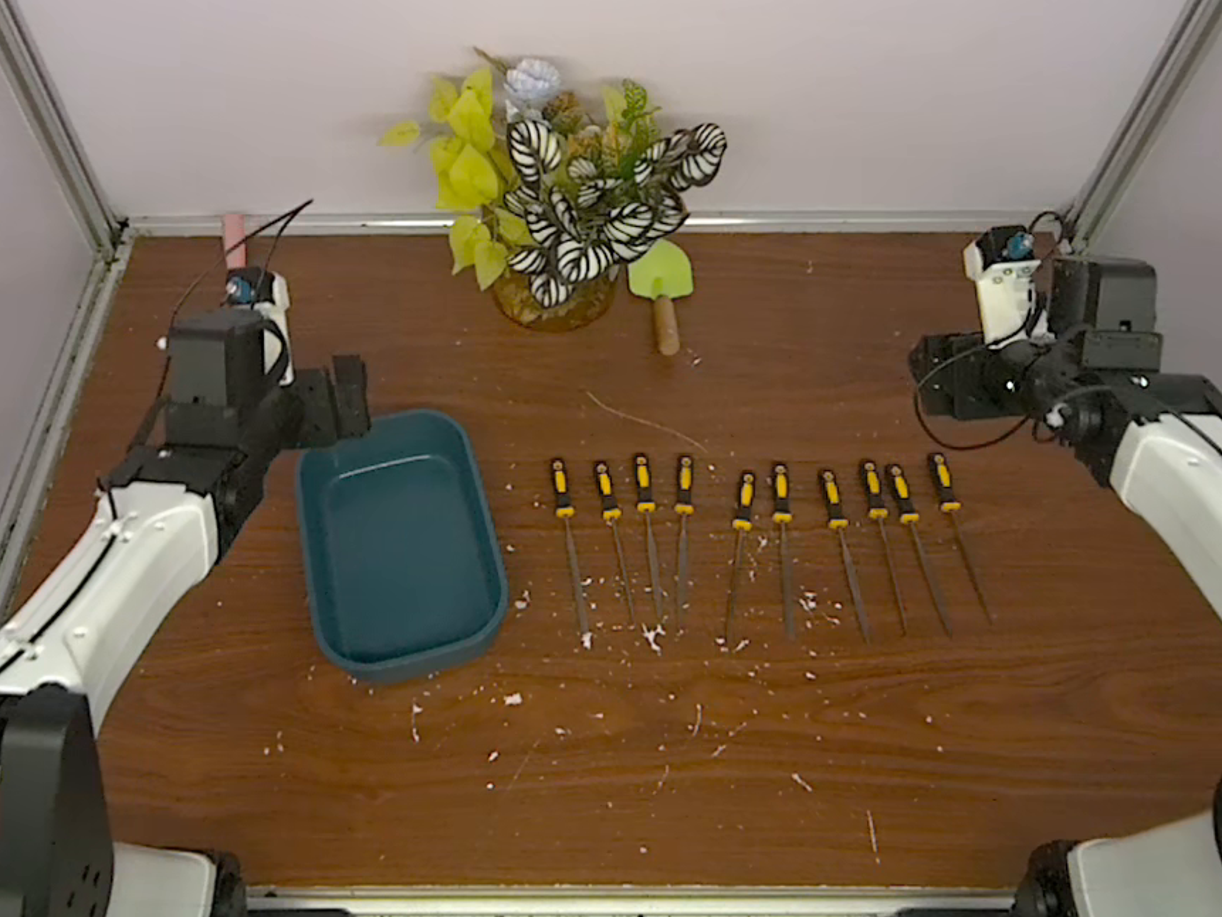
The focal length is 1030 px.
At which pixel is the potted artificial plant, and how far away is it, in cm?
(547, 195), 90.1 cm
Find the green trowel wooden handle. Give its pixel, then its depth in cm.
(666, 277), 119.3 cm
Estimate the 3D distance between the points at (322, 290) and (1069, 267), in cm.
78.2
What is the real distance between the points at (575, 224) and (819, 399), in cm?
37.7
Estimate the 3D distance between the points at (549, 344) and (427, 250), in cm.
20.8
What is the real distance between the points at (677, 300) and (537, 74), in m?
0.31
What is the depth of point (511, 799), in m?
0.83
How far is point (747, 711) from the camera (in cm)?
87.3
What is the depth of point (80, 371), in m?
1.15
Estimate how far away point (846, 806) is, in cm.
82.5
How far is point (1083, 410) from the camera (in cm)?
63.4
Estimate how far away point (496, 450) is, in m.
1.05
